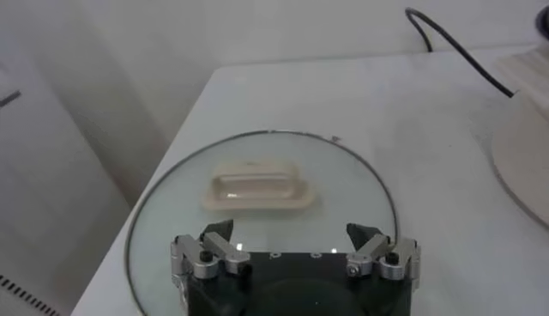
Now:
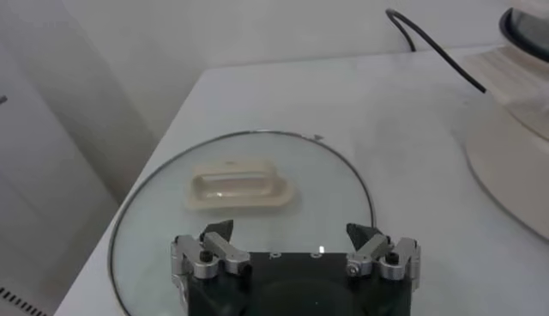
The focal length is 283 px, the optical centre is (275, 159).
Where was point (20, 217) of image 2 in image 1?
[33, 213]
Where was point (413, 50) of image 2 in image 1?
[430, 50]
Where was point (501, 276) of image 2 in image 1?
[535, 288]
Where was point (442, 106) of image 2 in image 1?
[463, 108]
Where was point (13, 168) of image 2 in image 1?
[27, 164]
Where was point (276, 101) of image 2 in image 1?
[292, 101]
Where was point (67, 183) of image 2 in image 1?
[79, 179]
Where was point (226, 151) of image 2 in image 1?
[242, 151]
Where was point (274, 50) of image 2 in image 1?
[289, 49]
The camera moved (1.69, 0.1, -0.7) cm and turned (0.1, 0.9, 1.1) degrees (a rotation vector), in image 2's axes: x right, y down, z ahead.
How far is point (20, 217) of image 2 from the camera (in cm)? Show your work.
Match in image 1: (33, 213)
Lens distortion: small
With the camera's turn undone = (33, 213) rotated by (-0.1, -0.9, -1.1) degrees = (26, 219)
Parallax in x = 26 - 20 = 6 px, too small to triangulate
Depth by eye ≈ 48.4 cm
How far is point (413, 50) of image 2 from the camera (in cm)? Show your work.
Match in image 1: (430, 50)
Lens distortion: small
With the camera's turn undone = (430, 50) rotated by (-0.1, -0.9, -1.1) degrees = (422, 49)
Parallax in x = 422 - 413 = 9 px, too small to triangulate
Depth by eye ≈ 58.3 cm
